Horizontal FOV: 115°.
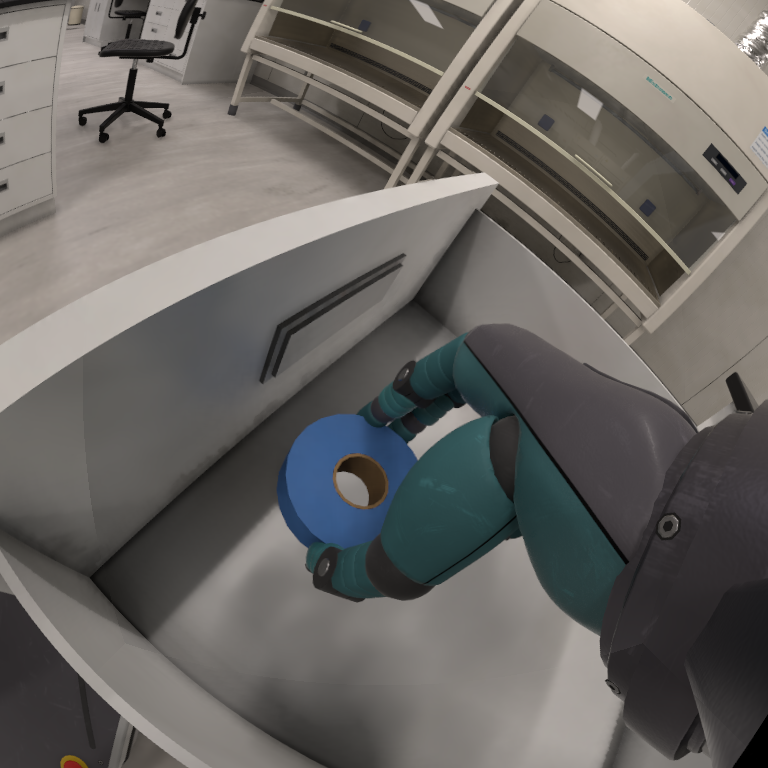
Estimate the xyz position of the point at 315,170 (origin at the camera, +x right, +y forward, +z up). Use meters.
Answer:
(-0.400, 1.980, 1.247)

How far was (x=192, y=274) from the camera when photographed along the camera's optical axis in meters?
0.10

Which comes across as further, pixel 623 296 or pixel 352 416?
pixel 623 296

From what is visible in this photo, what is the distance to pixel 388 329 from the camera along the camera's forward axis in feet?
1.24

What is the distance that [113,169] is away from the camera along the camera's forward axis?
1269 millimetres

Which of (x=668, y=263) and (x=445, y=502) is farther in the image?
(x=668, y=263)

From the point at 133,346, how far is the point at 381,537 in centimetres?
8.4

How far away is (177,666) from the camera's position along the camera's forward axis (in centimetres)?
14.6

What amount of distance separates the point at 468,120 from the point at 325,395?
193.3 cm

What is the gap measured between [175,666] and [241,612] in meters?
0.05

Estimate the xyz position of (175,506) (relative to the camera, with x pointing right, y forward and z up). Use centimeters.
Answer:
(-12.6, 20.0, -7.4)

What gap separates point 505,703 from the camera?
20.3 centimetres

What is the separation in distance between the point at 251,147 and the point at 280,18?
99.8 cm

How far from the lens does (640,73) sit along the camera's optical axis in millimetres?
979

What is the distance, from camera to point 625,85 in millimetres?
1045

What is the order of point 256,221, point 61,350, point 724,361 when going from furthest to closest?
point 724,361, point 256,221, point 61,350

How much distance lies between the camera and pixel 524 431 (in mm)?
75

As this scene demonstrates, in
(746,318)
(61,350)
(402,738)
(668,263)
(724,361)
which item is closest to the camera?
(61,350)

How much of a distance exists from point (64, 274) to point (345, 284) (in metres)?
1.27

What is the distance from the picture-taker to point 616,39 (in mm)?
948

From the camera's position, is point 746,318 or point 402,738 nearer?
point 402,738

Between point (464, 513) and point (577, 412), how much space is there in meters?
0.03

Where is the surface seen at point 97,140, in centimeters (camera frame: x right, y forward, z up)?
(-152.4, 134.1, 129.5)
